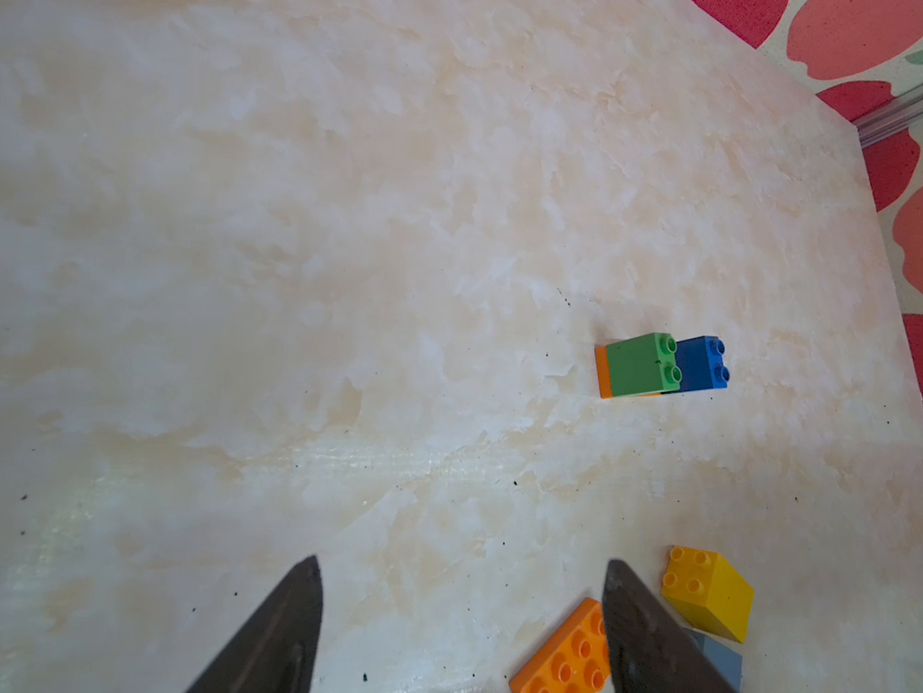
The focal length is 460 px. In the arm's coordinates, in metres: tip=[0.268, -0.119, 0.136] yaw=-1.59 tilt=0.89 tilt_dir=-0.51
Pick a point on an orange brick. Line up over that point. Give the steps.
Orange brick: pixel (560, 679)
Spot straight below the gripper: (315, 520)
Offset right in the picture ≈ 0.121 m
Offset up in the picture ≈ -0.074 m
Picture right, in the arm's axes = (cos(yaw), sin(yaw)) = (cos(-1.59), sin(-1.59)) = (-0.019, -1.000)
Picture up, in the arm's axes = (-sin(yaw), cos(yaw)) = (1.000, -0.019)
Move = offset right · picture right + offset up · picture up = 0.121 · (-0.019, -1.000) + (-0.074) · (1.000, -0.019) = (-0.076, -0.120) m
New position = tip + move = (0.268, -0.119) + (-0.076, -0.120) = (0.192, -0.239) m
Length of the move = √((-0.076)² + (-0.120)²) = 0.142 m
Lined up before the move (within 0.02 m)? 0.142 ≥ 0.02, so no
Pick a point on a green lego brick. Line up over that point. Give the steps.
Green lego brick: pixel (642, 369)
Spot straight below the gripper: (315, 520)
Offset right in the picture ≈ 0.176 m
Offset up in the picture ≈ 0.071 m
Picture right, in the arm's axes = (cos(yaw), sin(yaw)) = (cos(-1.59), sin(-1.59)) = (-0.019, -1.000)
Picture up, in the arm's axes = (-sin(yaw), cos(yaw)) = (1.000, -0.019)
Move = offset right · picture right + offset up · picture up = 0.176 · (-0.019, -1.000) + 0.071 · (1.000, -0.019) = (0.068, -0.177) m
New position = tip + move = (0.268, -0.119) + (0.068, -0.177) = (0.336, -0.296) m
Length of the move = √(0.068² + (-0.177)²) = 0.190 m
Lined up before the move (within 0.02 m)? 0.190 ≥ 0.02, so no
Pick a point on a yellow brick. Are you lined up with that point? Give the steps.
Yellow brick: pixel (710, 594)
Spot straight below the gripper: (315, 520)
Offset right in the picture ≈ 0.223 m
Offset up in the picture ≈ -0.047 m
Picture right, in the arm's axes = (cos(yaw), sin(yaw)) = (cos(-1.59), sin(-1.59)) = (-0.019, -1.000)
Picture up, in the arm's axes = (-sin(yaw), cos(yaw)) = (1.000, -0.019)
Move = offset right · picture right + offset up · picture up = 0.223 · (-0.019, -1.000) + (-0.047) · (1.000, -0.019) = (-0.051, -0.222) m
New position = tip + move = (0.268, -0.119) + (-0.051, -0.222) = (0.217, -0.341) m
Length of the move = √((-0.051)² + (-0.222)²) = 0.228 m
Lined up (within 0.02 m)? 0.228 ≥ 0.02, so no
